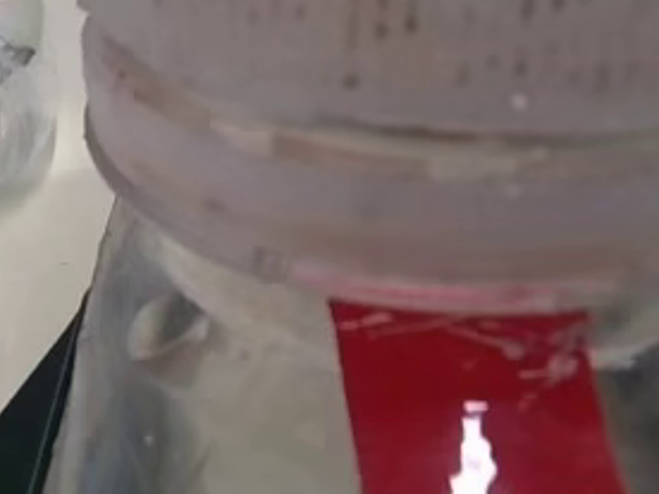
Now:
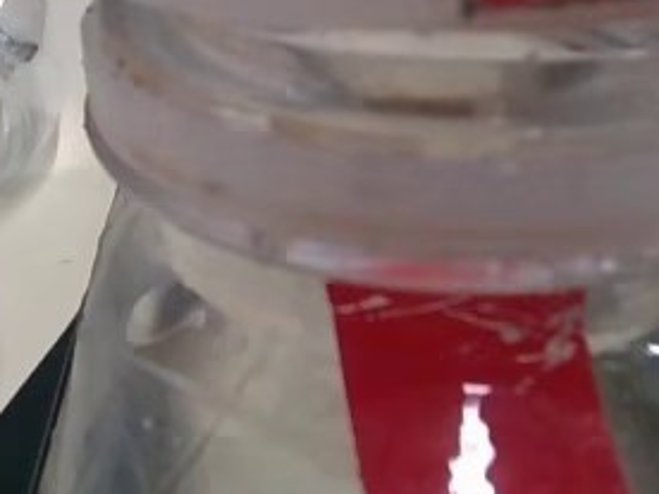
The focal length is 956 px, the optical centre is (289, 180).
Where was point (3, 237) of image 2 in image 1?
[1, 240]
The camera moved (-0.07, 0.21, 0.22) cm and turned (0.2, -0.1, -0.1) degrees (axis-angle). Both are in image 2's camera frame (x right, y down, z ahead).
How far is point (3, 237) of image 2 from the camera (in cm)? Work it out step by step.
In image 1: (1, 240)
Lens distortion: small
With the camera's turn undone = (1, 240) rotated by (-0.2, 0.1, 0.1) degrees = (3, 243)
Shift in y = 243 - 237 = 6 px, too small to triangulate
Depth by eye ≈ 31.1 cm
